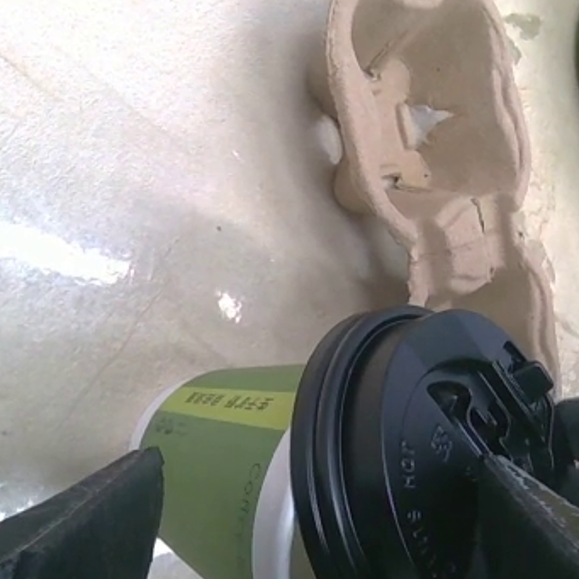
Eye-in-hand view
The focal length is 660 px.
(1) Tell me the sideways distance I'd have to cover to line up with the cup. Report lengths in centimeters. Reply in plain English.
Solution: In the left-right direction, the cup is displaced from the claw by 0.2 centimetres to the right.
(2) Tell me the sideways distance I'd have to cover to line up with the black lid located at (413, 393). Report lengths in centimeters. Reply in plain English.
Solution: In the left-right direction, the black lid is displaced from the claw by 2.1 centimetres to the right.
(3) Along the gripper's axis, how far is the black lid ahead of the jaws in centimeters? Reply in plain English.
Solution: Along the tool axis, the black lid sits beyond the tool tip by 0.7 centimetres.
